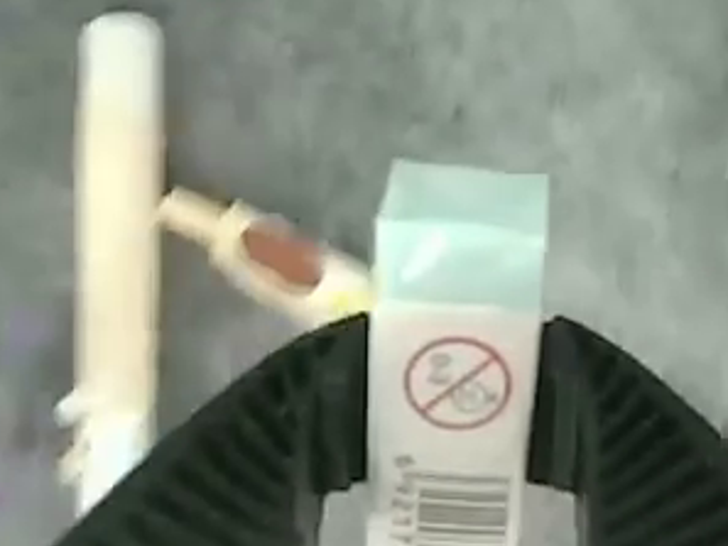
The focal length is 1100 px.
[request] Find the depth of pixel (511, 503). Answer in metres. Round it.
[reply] 0.13 metres or so.
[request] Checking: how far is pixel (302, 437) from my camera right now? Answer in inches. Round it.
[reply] Pixel (302, 437) sits about 4 inches away.
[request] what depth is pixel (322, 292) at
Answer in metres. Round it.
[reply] Its depth is about 0.19 metres.
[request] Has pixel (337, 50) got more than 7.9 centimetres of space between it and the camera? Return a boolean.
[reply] True
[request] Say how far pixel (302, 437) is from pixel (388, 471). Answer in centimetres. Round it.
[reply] I get 2 centimetres.
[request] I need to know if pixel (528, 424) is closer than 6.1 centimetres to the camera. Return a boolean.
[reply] False
